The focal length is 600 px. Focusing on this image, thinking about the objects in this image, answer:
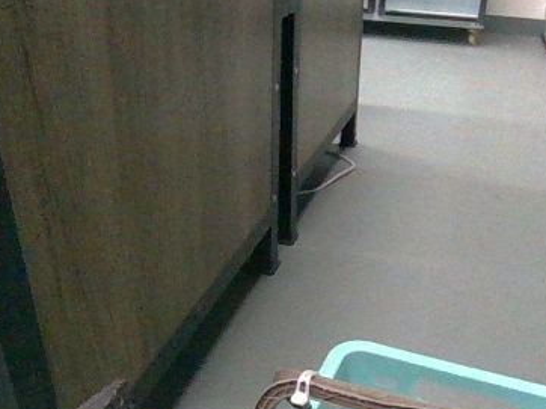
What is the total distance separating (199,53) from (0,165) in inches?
13.89

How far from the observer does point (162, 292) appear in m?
0.723

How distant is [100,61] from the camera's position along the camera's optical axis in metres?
0.561

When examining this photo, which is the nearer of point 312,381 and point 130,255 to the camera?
point 312,381

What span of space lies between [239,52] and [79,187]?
40.1cm

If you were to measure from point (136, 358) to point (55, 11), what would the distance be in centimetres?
36.8

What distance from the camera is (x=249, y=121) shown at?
0.947 meters

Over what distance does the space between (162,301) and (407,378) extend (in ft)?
0.992

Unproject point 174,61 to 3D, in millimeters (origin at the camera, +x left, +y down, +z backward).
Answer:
(107, -156, -695)

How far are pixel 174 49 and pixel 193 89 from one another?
0.067 meters

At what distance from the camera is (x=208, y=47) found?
0.780 metres

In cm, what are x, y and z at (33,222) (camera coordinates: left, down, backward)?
(19.0, 1.6, -49.9)

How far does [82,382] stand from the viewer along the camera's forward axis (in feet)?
1.903

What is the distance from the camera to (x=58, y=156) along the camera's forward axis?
0.519m

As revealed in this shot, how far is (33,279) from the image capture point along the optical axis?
505 mm

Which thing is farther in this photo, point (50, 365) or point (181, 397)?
point (181, 397)

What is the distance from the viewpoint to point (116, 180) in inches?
23.76

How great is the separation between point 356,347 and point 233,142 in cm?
38.2

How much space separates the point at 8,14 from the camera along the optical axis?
453 millimetres

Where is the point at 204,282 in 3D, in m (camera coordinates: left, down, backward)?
(0.095, 0.111, -0.852)
